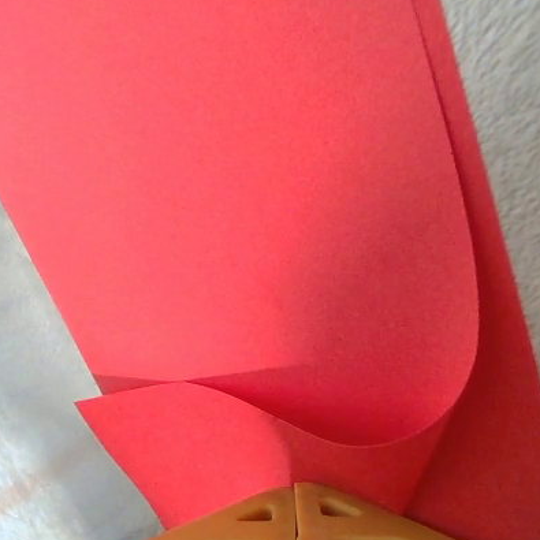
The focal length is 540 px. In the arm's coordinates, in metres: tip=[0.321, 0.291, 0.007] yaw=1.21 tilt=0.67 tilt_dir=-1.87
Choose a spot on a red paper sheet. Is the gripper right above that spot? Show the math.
Red paper sheet: at (239, 178)
Going straight down, the gripper lands at: (307, 504)
Gap right in the image ≈ -0.010 m
Gap up in the image ≈ 0.056 m
Image right, in the arm's axes = (cos(yaw), sin(yaw)) = (cos(1.21), sin(1.21)) = (0.353, 0.936)
Image up, in the arm's axes = (-sin(yaw), cos(yaw)) = (-0.936, 0.353)
Move = gap right · image right + gap up · image up = -0.010 · (0.353, 0.936) + 0.056 · (-0.936, 0.353) = (-0.056, 0.010) m
New position = tip + move = (0.321, 0.291) + (-0.056, 0.010) = (0.265, 0.301) m
Length of the move = √((-0.056)² + 0.010²) = 0.057 m
Lined up (within 0.02 m)? 0.057 ≥ 0.02, so no
